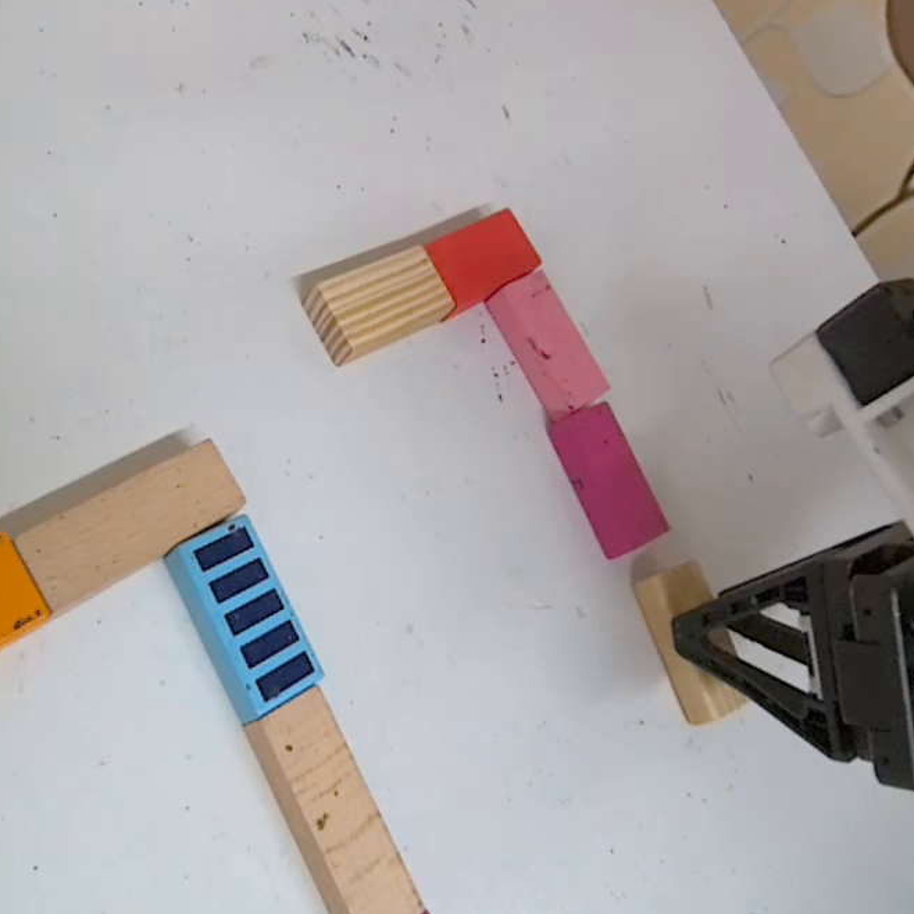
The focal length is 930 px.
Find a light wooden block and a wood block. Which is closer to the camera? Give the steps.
Light wooden block: at (374, 304), depth ≈ 36.9 cm
Wood block: at (106, 536), depth ≈ 28.7 cm
Compare the depths: 28.7 < 36.9
Closer to the camera: wood block
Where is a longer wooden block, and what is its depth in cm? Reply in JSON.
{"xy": [356, 866], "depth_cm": 28.7}
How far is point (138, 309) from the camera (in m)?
0.334
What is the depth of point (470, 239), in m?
0.406
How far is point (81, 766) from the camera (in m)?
0.273
